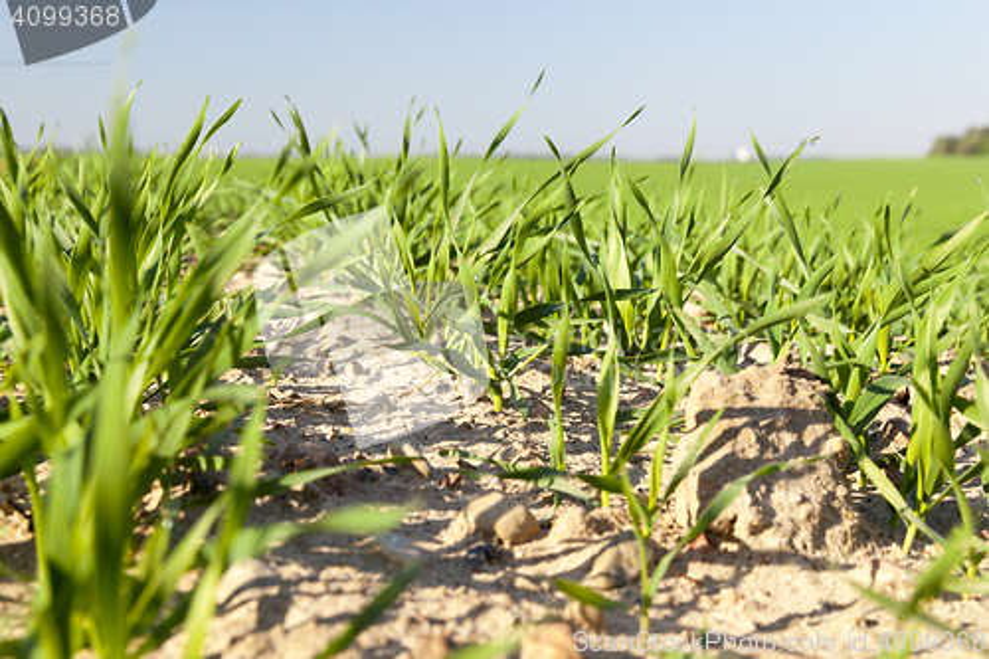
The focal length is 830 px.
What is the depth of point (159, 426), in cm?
21.6
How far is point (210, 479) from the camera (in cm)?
27.8
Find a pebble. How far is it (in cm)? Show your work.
Location: (501, 519)
Endpoints: (463, 509), (539, 531)
Size in the image = √((539 − 463)² + (531 − 509)²) = 79 px
Actual size ≈ 2.7 cm
Depth = focal length × actual size ÷ size in the image = 830 × 2.7 ÷ 79 = 28.4 cm
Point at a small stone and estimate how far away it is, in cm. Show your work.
Location: (760, 444)
Endpoints: (711, 371), (837, 553)
Size in the image = √((837 − 711)² + (553 − 371)²) = 221 px
Actual size ≈ 8.0 cm
Depth = focal length × actual size ÷ size in the image = 830 × 8.0 ÷ 221 = 30.0 cm
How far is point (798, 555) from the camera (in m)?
0.29
